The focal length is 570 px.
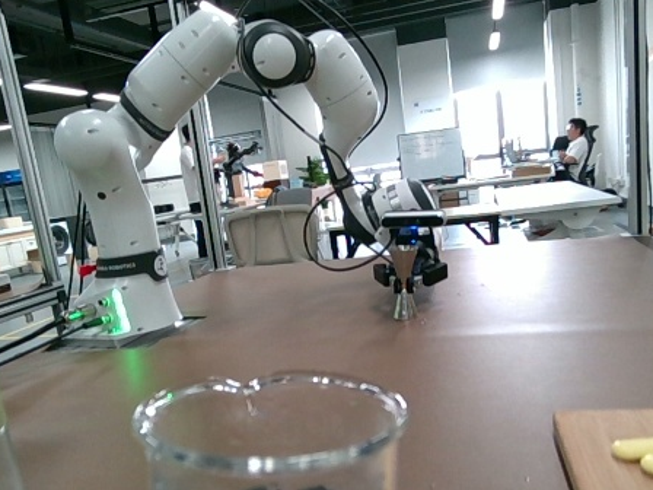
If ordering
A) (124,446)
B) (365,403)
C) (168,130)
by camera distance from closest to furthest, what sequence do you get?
1. (365,403)
2. (124,446)
3. (168,130)

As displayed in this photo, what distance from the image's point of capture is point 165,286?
104.2 cm

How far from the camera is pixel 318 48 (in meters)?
0.97

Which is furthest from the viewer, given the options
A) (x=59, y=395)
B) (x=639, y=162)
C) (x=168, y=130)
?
(x=639, y=162)

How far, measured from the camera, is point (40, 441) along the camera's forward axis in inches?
23.88

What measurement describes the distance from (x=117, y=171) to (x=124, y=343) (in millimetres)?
295

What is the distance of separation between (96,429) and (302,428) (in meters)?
0.56

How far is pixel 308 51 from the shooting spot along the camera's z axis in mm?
957

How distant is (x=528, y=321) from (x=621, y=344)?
156 mm

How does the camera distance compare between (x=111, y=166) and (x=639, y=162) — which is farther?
(x=639, y=162)

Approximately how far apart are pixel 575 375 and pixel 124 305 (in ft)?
2.41

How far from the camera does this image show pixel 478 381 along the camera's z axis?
622 mm

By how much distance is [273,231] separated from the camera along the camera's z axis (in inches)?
105.23

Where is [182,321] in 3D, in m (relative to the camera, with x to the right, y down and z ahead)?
(-0.280, 0.150, 1.097)

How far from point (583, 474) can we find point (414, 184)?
721mm

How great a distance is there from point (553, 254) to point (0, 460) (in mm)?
1178

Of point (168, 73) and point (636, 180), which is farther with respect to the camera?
point (636, 180)

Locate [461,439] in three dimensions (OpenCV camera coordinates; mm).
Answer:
(121, 175, 494)

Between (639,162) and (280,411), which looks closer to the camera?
(280,411)

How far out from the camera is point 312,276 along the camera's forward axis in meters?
1.41

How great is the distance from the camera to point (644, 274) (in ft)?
3.29

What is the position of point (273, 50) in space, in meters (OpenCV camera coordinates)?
(-0.084, -0.309, 0.925)

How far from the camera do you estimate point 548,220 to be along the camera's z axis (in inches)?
102.05
